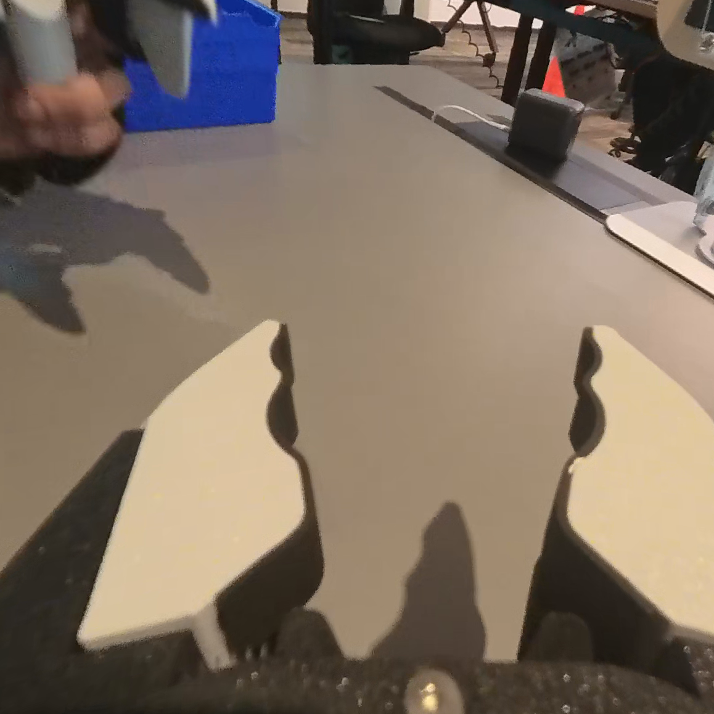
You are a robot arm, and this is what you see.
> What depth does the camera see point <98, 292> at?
Around 333 millimetres
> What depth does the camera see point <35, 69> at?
Around 262 millimetres
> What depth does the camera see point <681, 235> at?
Around 438 millimetres
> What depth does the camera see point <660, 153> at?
Around 2214 millimetres
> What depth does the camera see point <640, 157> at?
Around 2295 millimetres
